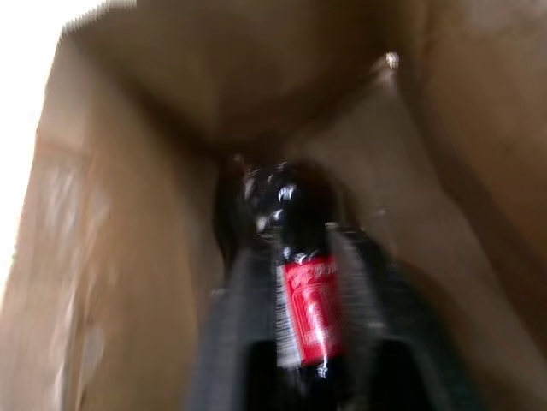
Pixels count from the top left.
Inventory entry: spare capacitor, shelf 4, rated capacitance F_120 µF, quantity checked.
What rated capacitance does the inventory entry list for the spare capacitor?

The entry lists a rated capacitance of F_120 µF.

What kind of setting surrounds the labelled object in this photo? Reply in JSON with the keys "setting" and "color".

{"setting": "inside a cardboard or paper container", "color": "brown"}

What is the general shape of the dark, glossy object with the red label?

It is long and rounded, like a cylinder.

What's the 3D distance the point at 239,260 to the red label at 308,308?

2.7 centimeters

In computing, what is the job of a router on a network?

A router forwards data packets between different networks.

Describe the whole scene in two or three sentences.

The view looks down into a brown container that seems to be made of cardboard or paper. Inside is a dark, glossy, rounded object with a red label, and dark shapes surround it near the bottom of the picture. The image is blurry, and a bright white area shows at the upper left.

